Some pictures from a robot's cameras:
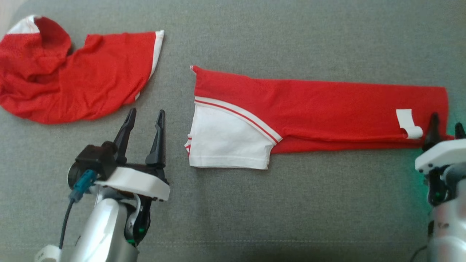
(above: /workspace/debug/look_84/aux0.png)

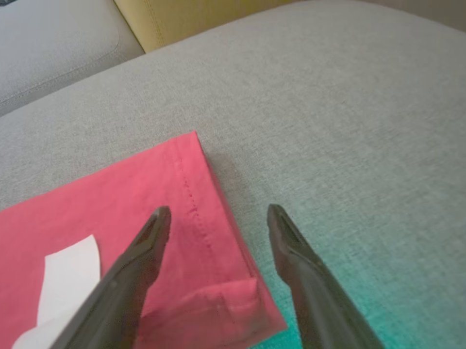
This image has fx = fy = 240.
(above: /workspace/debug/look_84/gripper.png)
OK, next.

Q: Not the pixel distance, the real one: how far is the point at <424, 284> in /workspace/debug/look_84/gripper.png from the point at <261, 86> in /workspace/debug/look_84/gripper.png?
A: 0.158 m.
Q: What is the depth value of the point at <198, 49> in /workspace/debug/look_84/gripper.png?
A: 0.265 m.
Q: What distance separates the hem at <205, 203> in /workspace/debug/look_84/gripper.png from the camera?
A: 0.109 m.
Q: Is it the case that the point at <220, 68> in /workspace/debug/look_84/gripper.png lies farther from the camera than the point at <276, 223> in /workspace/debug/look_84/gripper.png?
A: Yep.
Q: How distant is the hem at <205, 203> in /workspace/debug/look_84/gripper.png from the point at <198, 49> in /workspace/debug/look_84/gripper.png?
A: 0.216 m.
